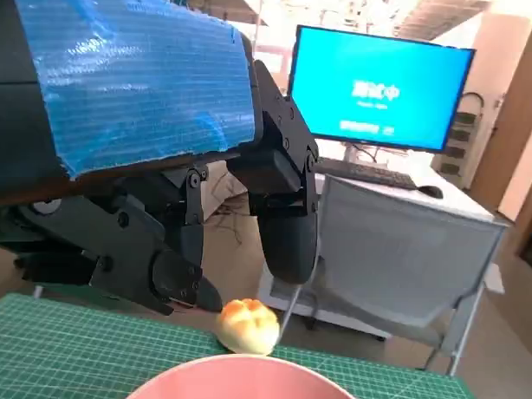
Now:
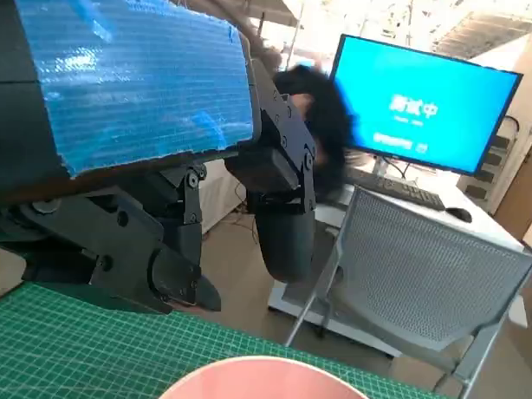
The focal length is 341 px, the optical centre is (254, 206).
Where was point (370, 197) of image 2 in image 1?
[343, 184]
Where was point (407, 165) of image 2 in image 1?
[377, 149]
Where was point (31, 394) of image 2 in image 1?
out of view
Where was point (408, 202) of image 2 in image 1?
[380, 185]
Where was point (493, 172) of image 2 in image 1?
[463, 147]
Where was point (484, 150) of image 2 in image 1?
[448, 127]
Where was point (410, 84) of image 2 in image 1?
[370, 69]
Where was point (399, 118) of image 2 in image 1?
[363, 103]
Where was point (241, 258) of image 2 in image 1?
[226, 259]
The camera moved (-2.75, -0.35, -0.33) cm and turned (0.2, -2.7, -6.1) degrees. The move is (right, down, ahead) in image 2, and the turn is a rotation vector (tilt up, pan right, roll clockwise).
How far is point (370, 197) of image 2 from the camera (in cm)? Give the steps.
In image 1: (343, 184)
Lens distortion: small
Without the rotation = (343, 184) rotated by (-0.2, 2.7, 6.1) degrees = (362, 195)
Parallax in x = 362 - 370 = -8 px, too small to triangulate
Depth by eye ≈ 91.6 cm
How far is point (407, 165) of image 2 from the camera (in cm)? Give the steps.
In image 1: (377, 149)
Lens distortion: small
Without the rotation = (377, 149) rotated by (-0.2, 2.7, 6.1) degrees = (401, 164)
Parallax in x = 401 - 407 = -6 px, too small to triangulate
Depth by eye ≈ 135.7 cm
